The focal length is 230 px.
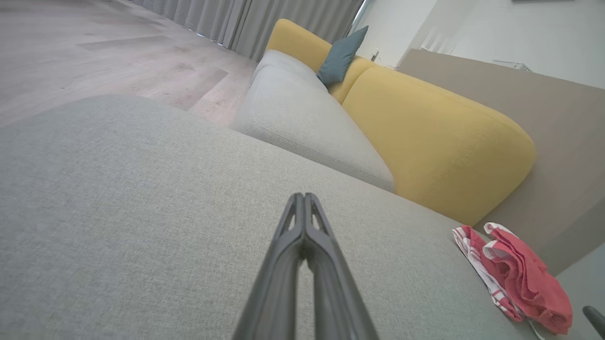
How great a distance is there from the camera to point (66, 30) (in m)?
1.308

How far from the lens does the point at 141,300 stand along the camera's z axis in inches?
6.32

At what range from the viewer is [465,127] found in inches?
26.96

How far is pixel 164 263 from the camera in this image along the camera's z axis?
18.6 centimetres

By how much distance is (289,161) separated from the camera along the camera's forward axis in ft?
1.415

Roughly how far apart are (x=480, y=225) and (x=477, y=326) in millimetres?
669

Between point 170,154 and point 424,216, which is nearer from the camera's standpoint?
point 170,154

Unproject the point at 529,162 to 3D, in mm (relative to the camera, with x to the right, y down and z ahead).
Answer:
(707, -57, 690)

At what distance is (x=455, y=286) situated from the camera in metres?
0.337

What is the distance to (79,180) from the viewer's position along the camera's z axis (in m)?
0.209

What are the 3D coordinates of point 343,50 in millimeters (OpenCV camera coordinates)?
(321, -1017, 1794)

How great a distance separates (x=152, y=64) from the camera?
1496 mm

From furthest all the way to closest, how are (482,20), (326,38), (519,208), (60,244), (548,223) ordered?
1. (326,38)
2. (482,20)
3. (519,208)
4. (548,223)
5. (60,244)

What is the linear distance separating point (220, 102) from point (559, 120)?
5.323ft

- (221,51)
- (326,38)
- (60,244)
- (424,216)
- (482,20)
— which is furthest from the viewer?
(326,38)

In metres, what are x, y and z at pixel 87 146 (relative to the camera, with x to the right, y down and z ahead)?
(-0.238, -0.037, 0.247)

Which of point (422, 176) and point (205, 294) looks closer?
point (205, 294)

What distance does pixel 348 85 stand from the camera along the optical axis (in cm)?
166.7

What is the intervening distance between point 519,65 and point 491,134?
0.603 metres

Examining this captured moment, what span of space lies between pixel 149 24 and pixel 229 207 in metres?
3.030

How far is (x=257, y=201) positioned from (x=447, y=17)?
6.874ft

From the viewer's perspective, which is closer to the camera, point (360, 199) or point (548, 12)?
point (360, 199)

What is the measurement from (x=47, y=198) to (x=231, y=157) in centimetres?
20.5
